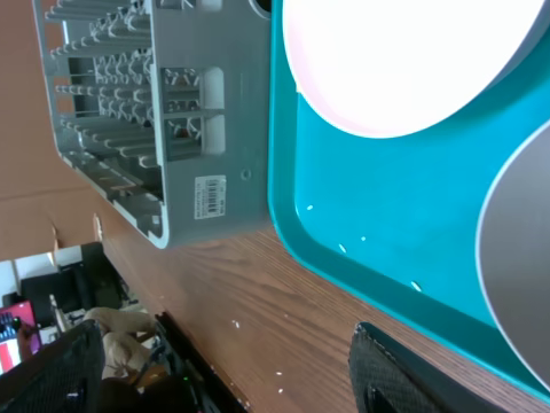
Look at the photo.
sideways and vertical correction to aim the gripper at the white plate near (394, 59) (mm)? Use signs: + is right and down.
91, -60
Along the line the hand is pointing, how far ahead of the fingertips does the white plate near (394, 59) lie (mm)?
143
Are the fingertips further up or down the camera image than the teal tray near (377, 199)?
down
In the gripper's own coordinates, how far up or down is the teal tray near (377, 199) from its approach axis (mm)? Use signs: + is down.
21
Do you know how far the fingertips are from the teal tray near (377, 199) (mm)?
169
